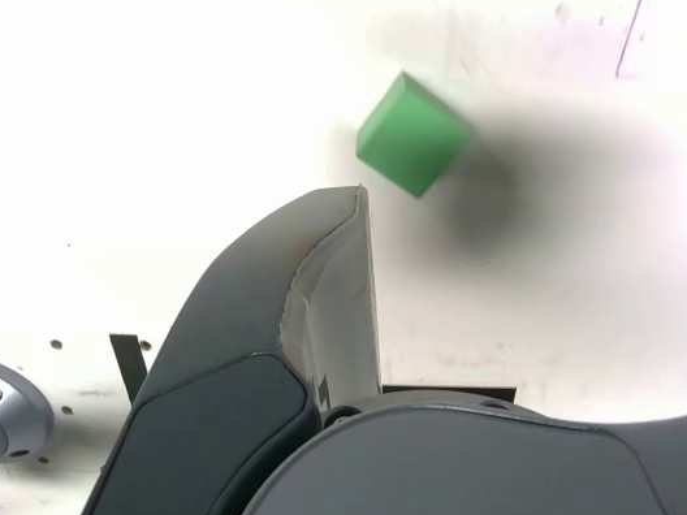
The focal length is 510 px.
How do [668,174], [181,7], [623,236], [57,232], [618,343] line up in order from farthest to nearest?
[618,343], [57,232], [623,236], [668,174], [181,7]

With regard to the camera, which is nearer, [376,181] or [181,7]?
[181,7]

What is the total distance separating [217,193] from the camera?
0.978 feet

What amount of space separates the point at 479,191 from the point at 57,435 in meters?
0.379

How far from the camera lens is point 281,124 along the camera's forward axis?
0.901 ft

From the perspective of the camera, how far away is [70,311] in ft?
1.150

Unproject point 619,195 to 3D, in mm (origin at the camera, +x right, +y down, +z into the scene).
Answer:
(160, -36, 285)

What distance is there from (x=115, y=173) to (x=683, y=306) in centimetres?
36.4

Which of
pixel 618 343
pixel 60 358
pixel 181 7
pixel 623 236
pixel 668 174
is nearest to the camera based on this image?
pixel 181 7

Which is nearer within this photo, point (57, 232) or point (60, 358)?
point (57, 232)

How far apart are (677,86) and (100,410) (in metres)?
0.440

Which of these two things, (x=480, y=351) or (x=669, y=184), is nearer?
(x=669, y=184)

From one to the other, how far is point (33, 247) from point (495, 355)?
1.022ft

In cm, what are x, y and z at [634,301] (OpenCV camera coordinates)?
(18.8, 2.8, 32.2)

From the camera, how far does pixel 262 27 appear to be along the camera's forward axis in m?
0.250

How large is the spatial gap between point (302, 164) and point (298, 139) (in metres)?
0.015

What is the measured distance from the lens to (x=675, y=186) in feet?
0.919

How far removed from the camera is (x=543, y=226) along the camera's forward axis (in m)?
0.298

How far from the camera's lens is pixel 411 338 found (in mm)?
347

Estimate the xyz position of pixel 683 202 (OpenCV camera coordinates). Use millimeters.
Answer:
(197, -32, 284)

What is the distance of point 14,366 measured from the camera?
1.247ft

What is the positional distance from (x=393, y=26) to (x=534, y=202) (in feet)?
0.416

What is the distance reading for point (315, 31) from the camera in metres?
0.249
